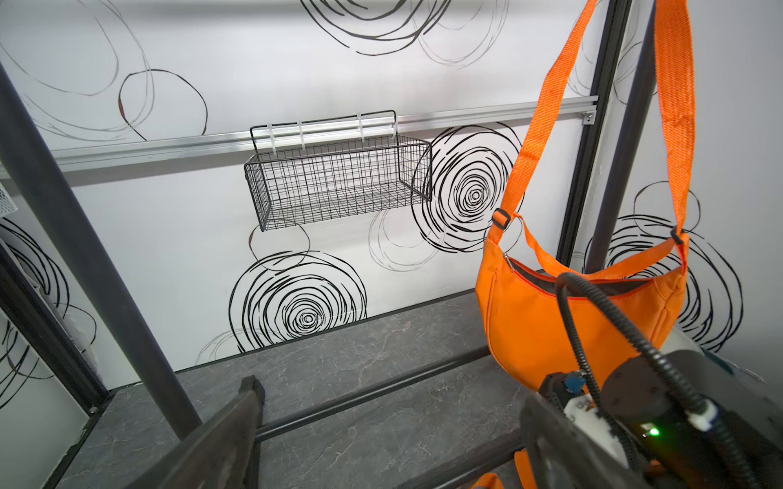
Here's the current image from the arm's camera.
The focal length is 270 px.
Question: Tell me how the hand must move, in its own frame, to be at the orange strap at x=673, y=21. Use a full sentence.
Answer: To bring the fingertips to the orange strap at x=673, y=21, the gripper must move 27.8cm right, 15.3cm up and 26.9cm forward.

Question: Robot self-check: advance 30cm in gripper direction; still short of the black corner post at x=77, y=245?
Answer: nope

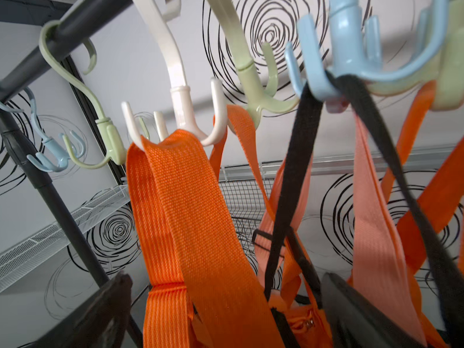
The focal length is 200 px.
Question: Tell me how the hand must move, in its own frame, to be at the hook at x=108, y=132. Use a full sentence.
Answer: To bring the fingertips to the hook at x=108, y=132, the gripper must move 12.8cm left, 2.9cm up and 14.1cm forward.

